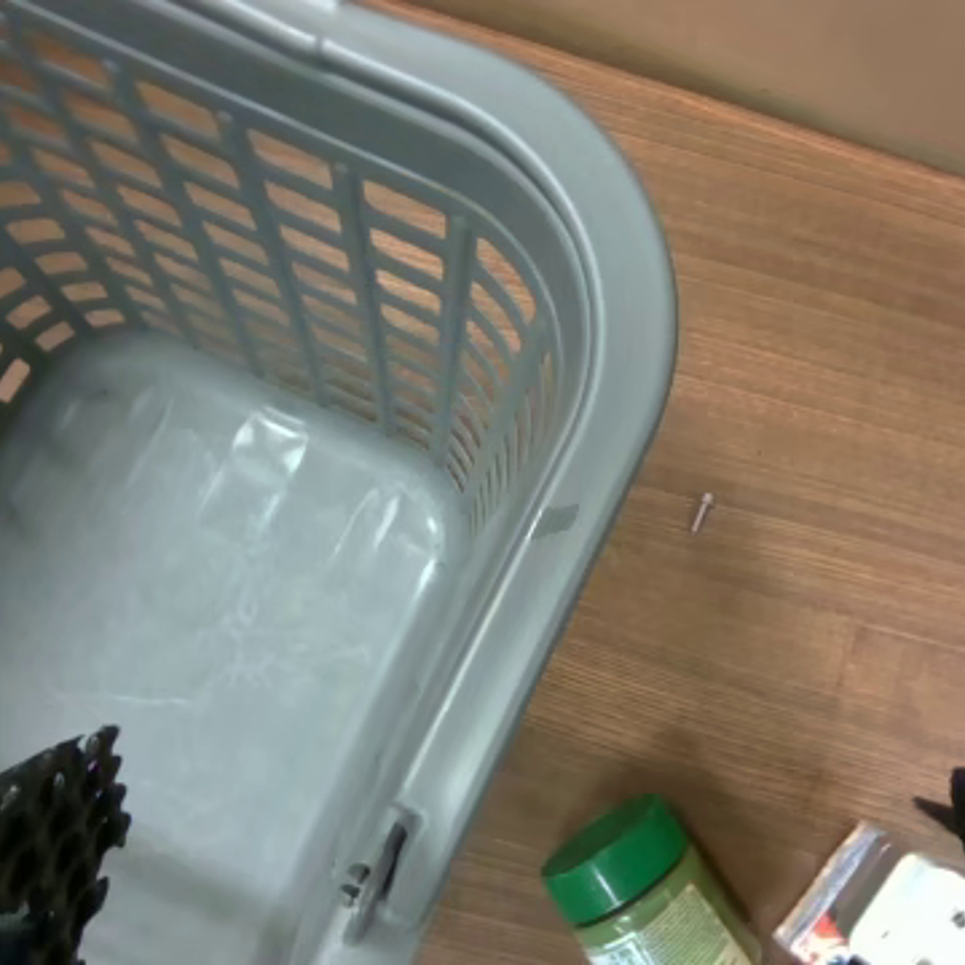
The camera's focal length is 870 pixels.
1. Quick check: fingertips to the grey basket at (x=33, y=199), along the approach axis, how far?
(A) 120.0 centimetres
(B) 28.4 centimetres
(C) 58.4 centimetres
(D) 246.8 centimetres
B
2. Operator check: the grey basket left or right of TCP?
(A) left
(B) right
A
